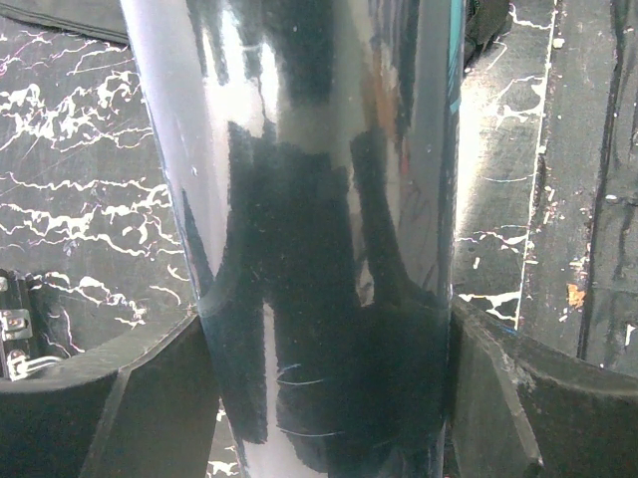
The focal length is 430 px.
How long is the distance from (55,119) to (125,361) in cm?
45.9

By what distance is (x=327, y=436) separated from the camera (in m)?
0.10

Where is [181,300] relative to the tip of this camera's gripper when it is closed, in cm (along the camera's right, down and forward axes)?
(-11.6, 3.1, 20.7)

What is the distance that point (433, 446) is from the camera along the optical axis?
114mm

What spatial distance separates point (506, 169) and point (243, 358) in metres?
0.22

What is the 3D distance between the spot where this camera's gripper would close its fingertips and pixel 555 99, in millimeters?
202

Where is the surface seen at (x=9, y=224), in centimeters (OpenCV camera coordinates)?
(-32.6, -1.5, 46.7)

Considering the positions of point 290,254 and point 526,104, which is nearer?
point 290,254

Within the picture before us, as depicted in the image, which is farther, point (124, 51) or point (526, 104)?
point (124, 51)

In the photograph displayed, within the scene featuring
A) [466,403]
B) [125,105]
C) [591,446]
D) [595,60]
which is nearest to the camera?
[591,446]

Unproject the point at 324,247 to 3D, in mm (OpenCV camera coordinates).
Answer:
(1, 2, 77)

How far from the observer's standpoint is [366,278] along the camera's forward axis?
80 mm

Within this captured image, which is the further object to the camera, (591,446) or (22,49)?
(22,49)

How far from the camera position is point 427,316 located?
0.09 meters

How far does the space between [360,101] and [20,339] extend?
448 millimetres

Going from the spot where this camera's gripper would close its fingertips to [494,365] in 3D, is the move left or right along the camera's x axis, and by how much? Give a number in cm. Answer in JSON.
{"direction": "right", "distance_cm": 3.3}

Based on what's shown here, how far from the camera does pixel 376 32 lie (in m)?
0.06

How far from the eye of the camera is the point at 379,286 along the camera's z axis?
3.23 inches

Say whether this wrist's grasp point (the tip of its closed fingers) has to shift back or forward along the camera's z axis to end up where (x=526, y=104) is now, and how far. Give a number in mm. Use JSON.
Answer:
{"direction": "forward", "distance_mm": 108}

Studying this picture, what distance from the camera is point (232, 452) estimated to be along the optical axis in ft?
1.06

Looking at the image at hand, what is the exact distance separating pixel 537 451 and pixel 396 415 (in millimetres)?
33

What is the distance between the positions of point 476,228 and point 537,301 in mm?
56

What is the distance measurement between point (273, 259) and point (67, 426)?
0.04 meters

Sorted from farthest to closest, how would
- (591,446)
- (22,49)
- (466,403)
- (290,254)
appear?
(22,49) > (466,403) > (290,254) > (591,446)

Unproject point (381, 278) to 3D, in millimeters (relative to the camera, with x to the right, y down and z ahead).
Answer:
(12, 7, 81)

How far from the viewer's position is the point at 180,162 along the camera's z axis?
78 mm

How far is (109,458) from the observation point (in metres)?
0.07
